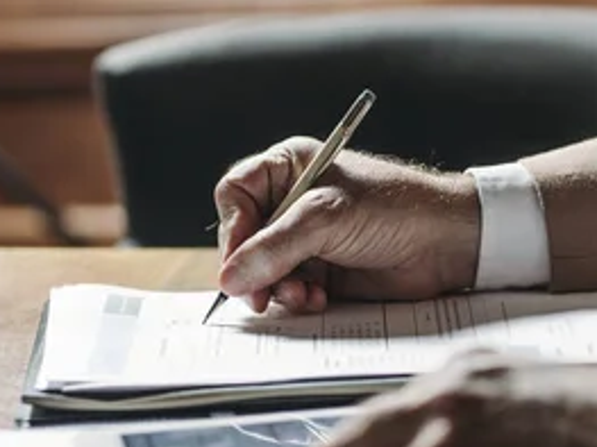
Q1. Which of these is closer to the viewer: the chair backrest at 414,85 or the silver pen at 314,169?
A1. The silver pen.

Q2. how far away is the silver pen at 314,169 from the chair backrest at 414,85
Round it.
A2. ~0.5 m.

